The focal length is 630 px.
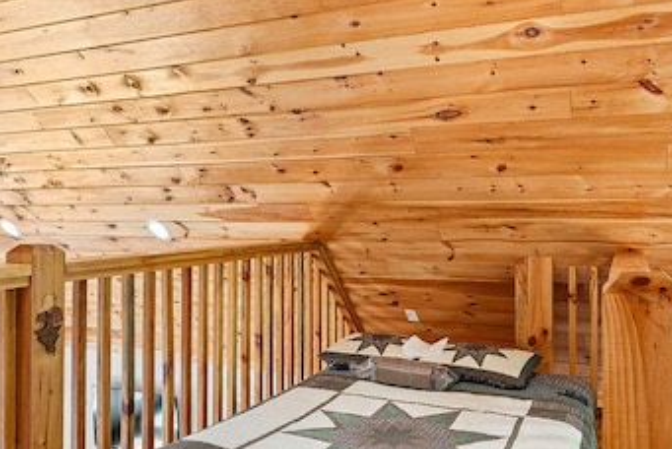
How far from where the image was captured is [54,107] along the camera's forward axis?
324 cm

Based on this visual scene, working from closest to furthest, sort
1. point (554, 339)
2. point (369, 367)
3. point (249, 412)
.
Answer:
1. point (249, 412)
2. point (369, 367)
3. point (554, 339)

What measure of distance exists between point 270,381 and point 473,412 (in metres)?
1.18

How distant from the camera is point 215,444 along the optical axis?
2.00 metres

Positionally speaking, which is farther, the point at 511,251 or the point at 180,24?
the point at 511,251

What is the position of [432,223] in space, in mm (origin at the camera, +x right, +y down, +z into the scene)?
(487, -4, 3159)

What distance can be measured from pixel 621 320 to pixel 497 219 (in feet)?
6.33

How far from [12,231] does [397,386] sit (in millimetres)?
3390

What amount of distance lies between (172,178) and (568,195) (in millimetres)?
2051

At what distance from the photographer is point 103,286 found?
2.09 meters

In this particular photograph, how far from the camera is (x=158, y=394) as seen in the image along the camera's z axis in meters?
5.90

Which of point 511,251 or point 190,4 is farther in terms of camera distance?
point 511,251

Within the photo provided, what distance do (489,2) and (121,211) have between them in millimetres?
2739

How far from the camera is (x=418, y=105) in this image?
2.52 m

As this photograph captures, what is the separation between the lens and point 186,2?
2.45 m

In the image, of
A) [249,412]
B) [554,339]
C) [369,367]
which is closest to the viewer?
[249,412]

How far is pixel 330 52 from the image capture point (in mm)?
2428

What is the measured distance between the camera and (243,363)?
3.00 metres

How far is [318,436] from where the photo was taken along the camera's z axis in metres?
2.12

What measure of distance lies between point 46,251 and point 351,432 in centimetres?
114

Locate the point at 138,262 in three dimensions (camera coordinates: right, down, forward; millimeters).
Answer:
(-671, 131, 2150)

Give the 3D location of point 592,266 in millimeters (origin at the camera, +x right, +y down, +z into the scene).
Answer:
(1265, 210, 3081)

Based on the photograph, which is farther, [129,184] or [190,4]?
[129,184]
